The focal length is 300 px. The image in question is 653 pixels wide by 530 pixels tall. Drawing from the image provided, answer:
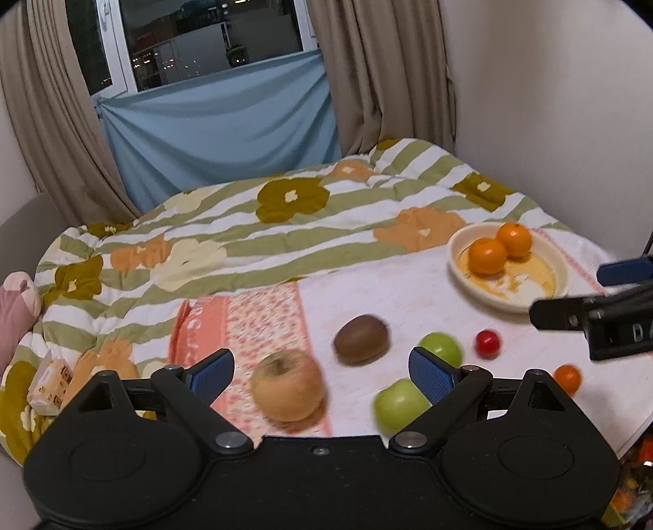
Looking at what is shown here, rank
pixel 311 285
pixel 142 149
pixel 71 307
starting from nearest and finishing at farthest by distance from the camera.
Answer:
1. pixel 311 285
2. pixel 71 307
3. pixel 142 149

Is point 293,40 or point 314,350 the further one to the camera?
point 293,40

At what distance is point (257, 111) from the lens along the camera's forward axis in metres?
1.32

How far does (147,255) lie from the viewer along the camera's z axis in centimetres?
91.3

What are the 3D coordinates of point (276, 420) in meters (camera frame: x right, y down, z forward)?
(-0.046, 0.143, 0.292)

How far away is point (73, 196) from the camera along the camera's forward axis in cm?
110.0

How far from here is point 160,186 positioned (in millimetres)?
1396

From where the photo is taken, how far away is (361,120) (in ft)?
4.09

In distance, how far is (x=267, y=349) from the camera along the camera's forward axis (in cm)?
37.0

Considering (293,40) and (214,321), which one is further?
(293,40)

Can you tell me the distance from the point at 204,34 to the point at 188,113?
434mm

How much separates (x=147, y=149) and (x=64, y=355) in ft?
3.64

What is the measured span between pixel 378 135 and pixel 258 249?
2.718 feet

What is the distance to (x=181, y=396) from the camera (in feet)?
0.26

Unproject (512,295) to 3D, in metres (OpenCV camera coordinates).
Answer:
(0.263, 0.017, 0.359)

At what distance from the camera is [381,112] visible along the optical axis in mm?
1165

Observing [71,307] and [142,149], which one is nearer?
[71,307]

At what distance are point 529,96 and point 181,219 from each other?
1.48 m

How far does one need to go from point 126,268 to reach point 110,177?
65.4 cm

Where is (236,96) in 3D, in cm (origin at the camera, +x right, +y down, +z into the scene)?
(-41.0, -91.3, 124.3)

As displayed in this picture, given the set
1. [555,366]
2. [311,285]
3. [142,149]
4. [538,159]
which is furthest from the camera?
[142,149]

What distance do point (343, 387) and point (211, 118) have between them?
4.738 feet

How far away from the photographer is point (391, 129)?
1.24 metres
